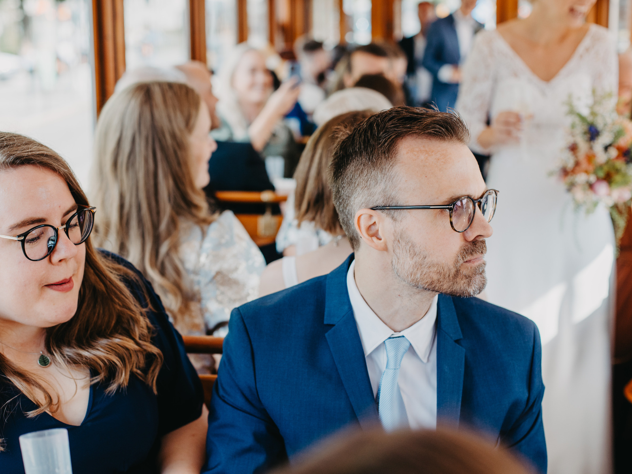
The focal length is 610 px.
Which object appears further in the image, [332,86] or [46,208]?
[332,86]

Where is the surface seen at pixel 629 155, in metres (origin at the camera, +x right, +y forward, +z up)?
(1.32, 2.59, 0.35)

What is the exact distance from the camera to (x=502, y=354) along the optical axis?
1.32 meters

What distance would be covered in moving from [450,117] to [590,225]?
1.77m

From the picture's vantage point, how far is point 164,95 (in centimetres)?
215

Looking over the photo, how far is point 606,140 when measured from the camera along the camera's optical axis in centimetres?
260

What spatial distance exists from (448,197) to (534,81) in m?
1.92

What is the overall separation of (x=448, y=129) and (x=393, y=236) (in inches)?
10.0

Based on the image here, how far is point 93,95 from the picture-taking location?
3.54 m

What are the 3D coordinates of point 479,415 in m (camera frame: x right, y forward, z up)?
(0.34, 1.28, -0.37)

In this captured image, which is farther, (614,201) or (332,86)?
(332,86)

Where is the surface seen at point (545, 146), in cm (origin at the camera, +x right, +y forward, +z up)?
(109, 291, 43)

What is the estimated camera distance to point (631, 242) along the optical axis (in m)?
2.94

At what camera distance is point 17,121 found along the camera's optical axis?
2.78 metres

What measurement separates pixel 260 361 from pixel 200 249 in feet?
3.04

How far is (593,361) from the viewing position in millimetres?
2733

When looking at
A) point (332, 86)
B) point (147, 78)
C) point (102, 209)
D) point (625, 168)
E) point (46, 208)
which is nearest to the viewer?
point (46, 208)

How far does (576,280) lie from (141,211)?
76.7 inches

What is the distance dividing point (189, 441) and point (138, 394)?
0.19 meters

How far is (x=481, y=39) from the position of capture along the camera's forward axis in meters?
2.95

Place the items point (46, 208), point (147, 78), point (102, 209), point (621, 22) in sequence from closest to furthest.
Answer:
point (46, 208), point (102, 209), point (147, 78), point (621, 22)

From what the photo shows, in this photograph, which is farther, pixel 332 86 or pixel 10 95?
pixel 332 86

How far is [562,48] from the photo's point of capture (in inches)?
114
